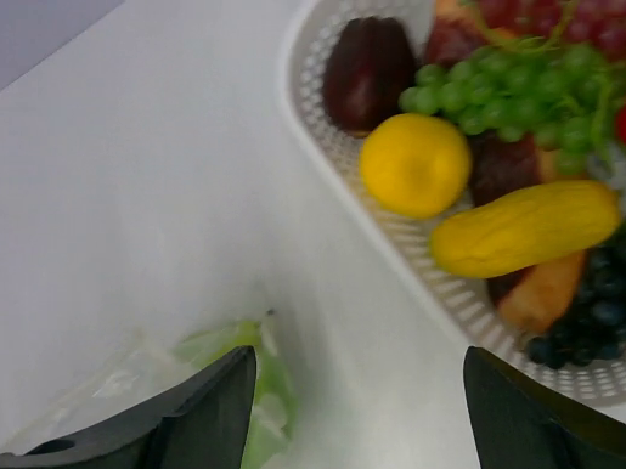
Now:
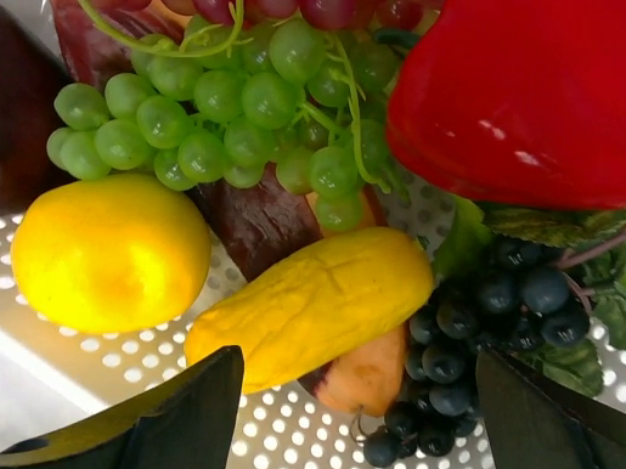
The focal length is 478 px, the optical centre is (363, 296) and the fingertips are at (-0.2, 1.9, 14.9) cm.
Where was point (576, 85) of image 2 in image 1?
out of view
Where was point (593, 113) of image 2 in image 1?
out of view
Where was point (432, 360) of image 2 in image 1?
[602, 278]
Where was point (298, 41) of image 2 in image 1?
[582, 54]
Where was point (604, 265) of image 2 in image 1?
out of view
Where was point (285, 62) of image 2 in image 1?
[570, 64]
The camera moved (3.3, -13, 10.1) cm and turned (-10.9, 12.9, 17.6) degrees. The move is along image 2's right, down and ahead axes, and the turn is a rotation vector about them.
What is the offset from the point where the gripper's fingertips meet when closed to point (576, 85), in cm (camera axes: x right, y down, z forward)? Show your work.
Match in image 1: out of view, so can't triangulate
Depth ~ 12.9 cm
Right of the camera = (x - centre x) * depth / focal length = (576 - 363) * 12.9 / 478 = 5.7 cm
Down from the camera = (y - centre y) * depth / focal length = (85 - 296) * 12.9 / 478 = -5.7 cm
Offset = (right, down, depth) - fingertips = (5.7, -5.7, 12.9) - (-0.2, 1.9, 14.9) = (5.9, -7.6, -2.0) cm
Would the fingertips close on that exact spot? no
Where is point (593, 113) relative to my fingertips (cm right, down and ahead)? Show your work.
Match in image 1: out of view, so can't triangulate
Depth ~ 13.2 cm
Right of the camera = (x - centre x) * depth / focal length = (593 - 363) * 13.2 / 478 = 6.4 cm
Down from the camera = (y - centre y) * depth / focal length = (113 - 296) * 13.2 / 478 = -5.1 cm
Offset = (right, down, depth) - fingertips = (6.4, -5.1, 13.2) - (-0.2, 1.9, 14.9) = (6.6, -7.0, -1.7) cm
Would the fingertips close on that exact spot? no
